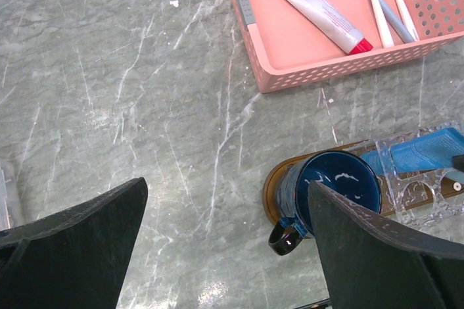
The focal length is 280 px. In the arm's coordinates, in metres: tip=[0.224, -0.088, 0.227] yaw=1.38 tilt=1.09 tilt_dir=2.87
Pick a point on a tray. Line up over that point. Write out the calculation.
Tray: pixel (297, 58)
Spot straight below the gripper: (208, 199)
Offset right in the image: about 0.119 m
Offset up in the image: about 0.199 m
Image right, in the arm's axes = (cos(yaw), sin(yaw)) = (cos(1.38), sin(1.38)) = (0.190, 0.982)
Image up, in the arm's axes = (-sin(yaw), cos(yaw)) = (-0.982, 0.190)
Move = offset right * image right + offset up * image up = 0.119 * (0.190, 0.982) + 0.199 * (-0.982, 0.190) = (-0.173, 0.155) m
New position = tip + move = (0.224, -0.088) + (-0.173, 0.155) = (0.051, 0.067) m
Length of the move = sqrt((-0.173)^2 + 0.155^2) = 0.232 m
Already lined up (within 0.02 m)? 0.232 >= 0.02, so no
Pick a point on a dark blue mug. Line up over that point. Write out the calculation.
Dark blue mug: pixel (334, 167)
Spot straight below the gripper: (208, 199)
Offset right in the image: about 0.128 m
Offset up in the image: about 0.033 m
Image right, in the arm's axes = (cos(yaw), sin(yaw)) = (cos(1.38), sin(1.38)) = (0.190, 0.982)
Image up, in the arm's axes = (-sin(yaw), cos(yaw)) = (-0.982, 0.190)
Move = offset right * image right + offset up * image up = 0.128 * (0.190, 0.982) + 0.033 * (-0.982, 0.190) = (-0.008, 0.132) m
New position = tip + move = (0.224, -0.088) + (-0.008, 0.132) = (0.216, 0.044) m
Length of the move = sqrt((-0.008)^2 + 0.132^2) = 0.132 m
Already lined up (within 0.02 m)? 0.132 >= 0.02, so no
